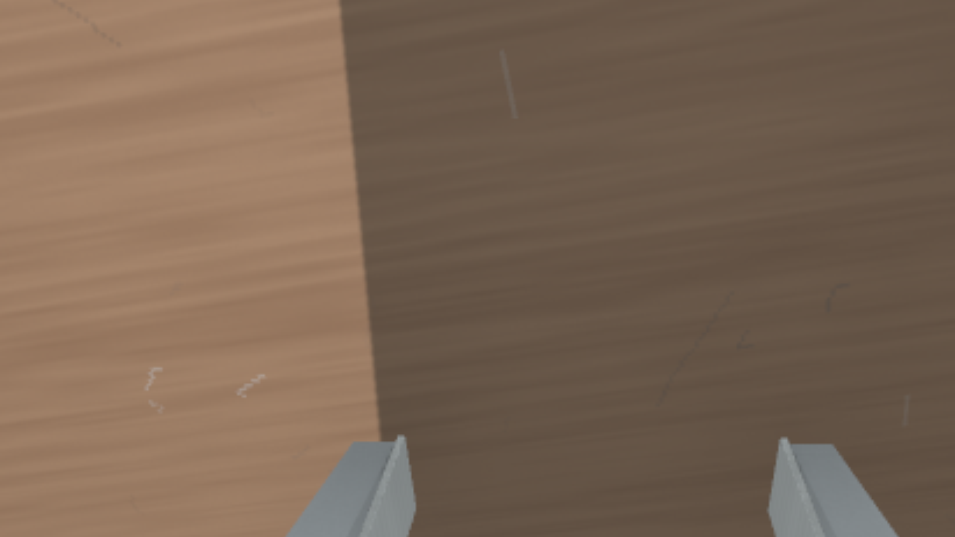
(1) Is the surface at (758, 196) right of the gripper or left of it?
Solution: right
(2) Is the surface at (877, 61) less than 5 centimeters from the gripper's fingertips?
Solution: no
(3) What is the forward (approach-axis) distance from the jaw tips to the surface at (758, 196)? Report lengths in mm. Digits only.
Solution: 7
